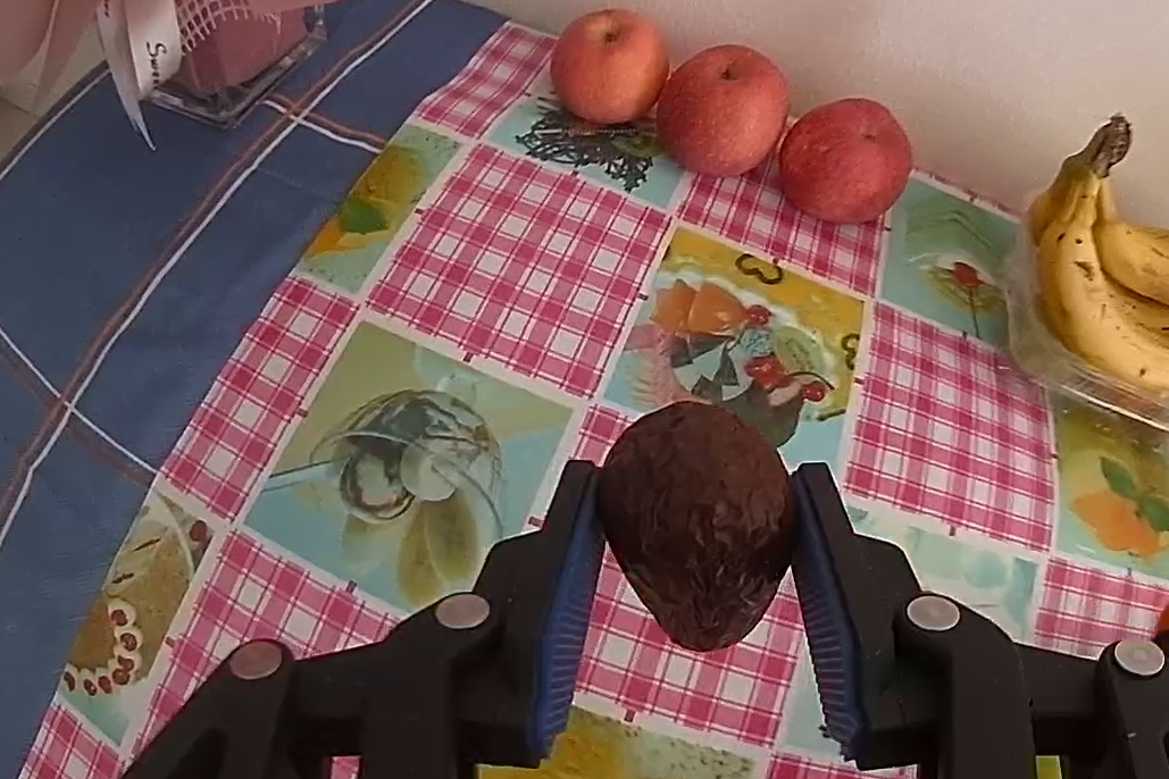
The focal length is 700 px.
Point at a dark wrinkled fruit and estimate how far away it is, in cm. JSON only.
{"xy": [698, 509], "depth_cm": 10.2}
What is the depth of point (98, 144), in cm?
32.9
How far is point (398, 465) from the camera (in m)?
0.280
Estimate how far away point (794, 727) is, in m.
0.251
